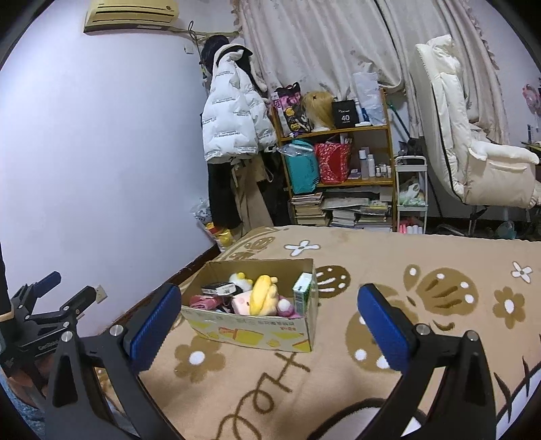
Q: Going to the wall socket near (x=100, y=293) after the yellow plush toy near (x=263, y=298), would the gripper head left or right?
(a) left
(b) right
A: (a) left
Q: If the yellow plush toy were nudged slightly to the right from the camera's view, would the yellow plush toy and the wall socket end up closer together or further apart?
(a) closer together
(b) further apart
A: (b) further apart
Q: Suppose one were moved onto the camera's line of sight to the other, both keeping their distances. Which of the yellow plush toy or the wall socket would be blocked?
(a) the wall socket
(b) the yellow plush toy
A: (a) the wall socket
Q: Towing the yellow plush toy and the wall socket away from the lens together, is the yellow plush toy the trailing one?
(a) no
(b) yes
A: (b) yes
